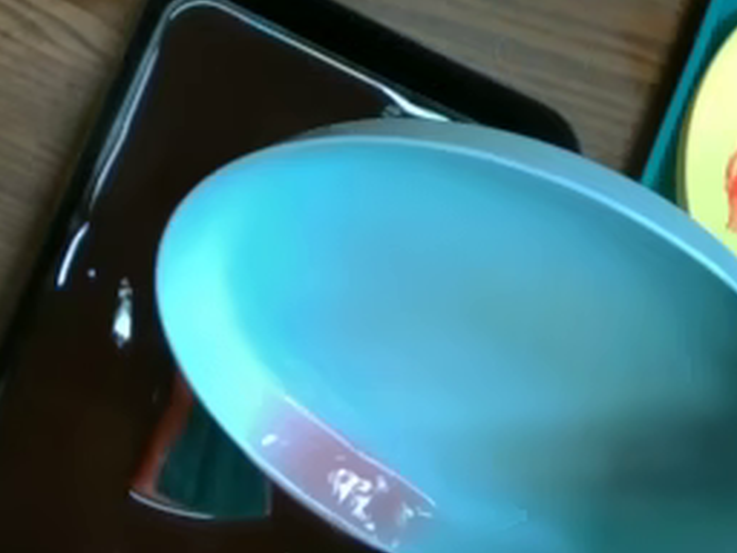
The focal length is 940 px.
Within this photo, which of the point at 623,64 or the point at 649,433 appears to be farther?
the point at 623,64

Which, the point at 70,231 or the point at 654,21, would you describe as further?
the point at 654,21

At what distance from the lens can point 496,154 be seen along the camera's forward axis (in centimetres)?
20.0

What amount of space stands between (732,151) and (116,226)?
0.934 feet

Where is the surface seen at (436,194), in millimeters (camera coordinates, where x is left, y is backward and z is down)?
(-16, -222, -19)

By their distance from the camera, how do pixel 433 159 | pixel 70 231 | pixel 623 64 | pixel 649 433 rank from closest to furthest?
pixel 433 159 → pixel 649 433 → pixel 70 231 → pixel 623 64

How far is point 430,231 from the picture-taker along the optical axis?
233 mm

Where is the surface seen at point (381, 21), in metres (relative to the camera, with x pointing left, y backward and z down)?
(-0.005, -0.401, -0.110)

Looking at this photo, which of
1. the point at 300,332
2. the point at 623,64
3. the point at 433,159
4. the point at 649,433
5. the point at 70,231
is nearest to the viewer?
the point at 433,159

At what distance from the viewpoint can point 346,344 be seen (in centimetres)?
27.3

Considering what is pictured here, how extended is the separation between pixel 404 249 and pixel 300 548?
7.63 inches

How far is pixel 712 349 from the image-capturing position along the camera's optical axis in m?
0.226

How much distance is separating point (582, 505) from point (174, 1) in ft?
0.796

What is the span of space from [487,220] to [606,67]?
240 mm

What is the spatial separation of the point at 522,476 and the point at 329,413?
6.1 centimetres

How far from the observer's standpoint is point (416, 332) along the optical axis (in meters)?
0.261

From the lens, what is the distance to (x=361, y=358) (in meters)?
0.275

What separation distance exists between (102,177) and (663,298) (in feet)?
0.746

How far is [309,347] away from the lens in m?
0.279

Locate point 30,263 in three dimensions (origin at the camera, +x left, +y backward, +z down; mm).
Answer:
(132, -358, -5)

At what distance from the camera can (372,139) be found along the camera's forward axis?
21.0cm

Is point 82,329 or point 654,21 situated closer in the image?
point 82,329

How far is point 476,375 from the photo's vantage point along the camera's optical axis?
10.40 inches
